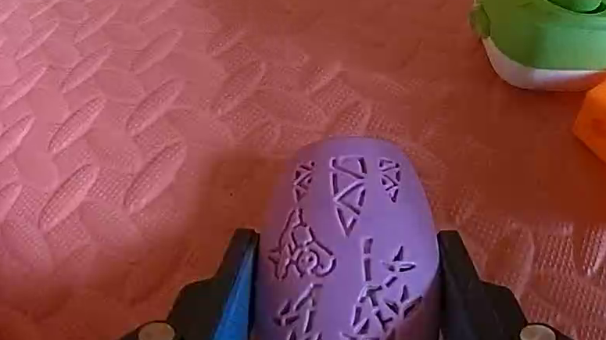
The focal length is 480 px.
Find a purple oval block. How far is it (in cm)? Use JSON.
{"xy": [346, 329], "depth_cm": 8.7}
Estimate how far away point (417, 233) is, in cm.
10.3
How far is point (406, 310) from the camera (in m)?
0.091
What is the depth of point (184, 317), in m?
0.080
